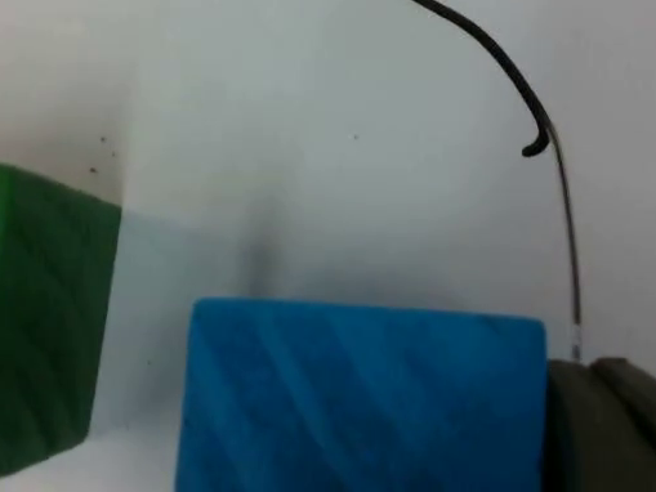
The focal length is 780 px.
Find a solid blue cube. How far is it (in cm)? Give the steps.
Pixel: (313, 396)
Opposite edges: (186, 395), (544, 395)
Span in pixels = 544 - 186 = 358 px
Physical span ≈ 4.6 cm
Depth = focal length × physical span / span in pixels = 780 × 4.6 / 358 = 10.0 cm
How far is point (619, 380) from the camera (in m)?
0.11
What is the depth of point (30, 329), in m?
0.13
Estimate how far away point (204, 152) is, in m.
0.17
